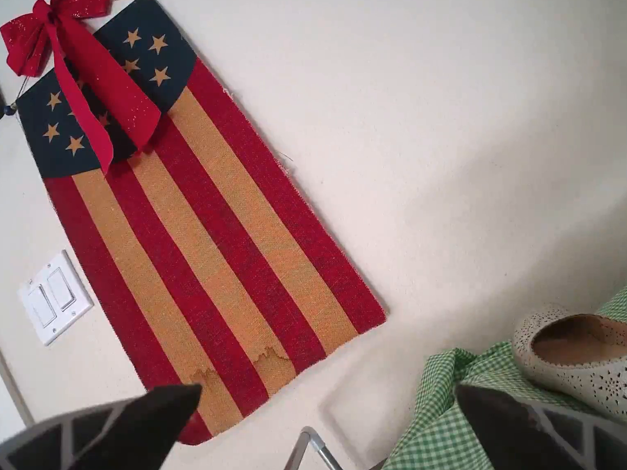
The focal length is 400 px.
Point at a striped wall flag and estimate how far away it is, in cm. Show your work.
Pixel: (227, 290)
Opposite edges: (88, 279), (270, 152)
Size in the image = √((270 - 88)² + (279 - 152)²) = 222 px
Real size ≈ 33.2 cm
Depth = focal length × real size / size in the image = 400 × 33.2 / 222 = 59.8 cm
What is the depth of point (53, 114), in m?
0.633
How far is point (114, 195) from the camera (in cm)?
59.5
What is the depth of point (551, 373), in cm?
30.0
